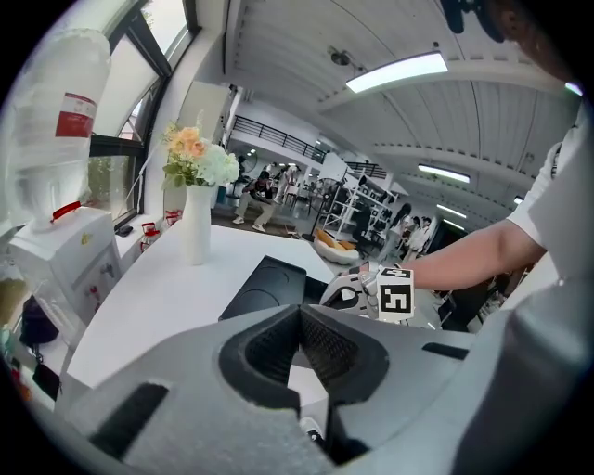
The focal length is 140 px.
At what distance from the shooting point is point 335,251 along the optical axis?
7.844ft

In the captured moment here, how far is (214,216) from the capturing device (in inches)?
89.31

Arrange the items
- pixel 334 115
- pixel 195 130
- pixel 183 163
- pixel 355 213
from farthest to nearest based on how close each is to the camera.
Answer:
pixel 355 213 → pixel 334 115 → pixel 183 163 → pixel 195 130

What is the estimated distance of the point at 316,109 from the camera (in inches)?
92.52

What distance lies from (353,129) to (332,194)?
5.767ft

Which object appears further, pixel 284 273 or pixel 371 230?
pixel 371 230

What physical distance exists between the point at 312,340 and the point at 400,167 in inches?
200.89

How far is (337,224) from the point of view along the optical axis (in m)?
3.777

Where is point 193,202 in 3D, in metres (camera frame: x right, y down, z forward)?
(-0.266, -0.085, 0.307)

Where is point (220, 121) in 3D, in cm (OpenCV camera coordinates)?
(-80.8, -120.6, 112.4)

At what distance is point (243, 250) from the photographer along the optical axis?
1.780 feet

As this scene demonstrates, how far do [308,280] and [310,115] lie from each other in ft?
11.870

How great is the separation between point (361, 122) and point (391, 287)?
11.799ft

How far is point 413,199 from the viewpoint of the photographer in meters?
4.239

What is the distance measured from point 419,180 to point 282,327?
5536mm

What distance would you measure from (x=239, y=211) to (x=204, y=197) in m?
2.278

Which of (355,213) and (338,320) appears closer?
(338,320)

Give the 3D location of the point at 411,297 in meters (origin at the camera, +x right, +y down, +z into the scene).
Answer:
(0.188, 0.101, 0.180)

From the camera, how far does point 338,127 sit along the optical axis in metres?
2.842

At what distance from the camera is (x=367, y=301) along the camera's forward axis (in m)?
0.252

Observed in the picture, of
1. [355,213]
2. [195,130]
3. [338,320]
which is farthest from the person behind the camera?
[355,213]

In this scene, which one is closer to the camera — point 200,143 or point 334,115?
point 200,143

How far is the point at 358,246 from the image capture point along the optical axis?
11.717 feet
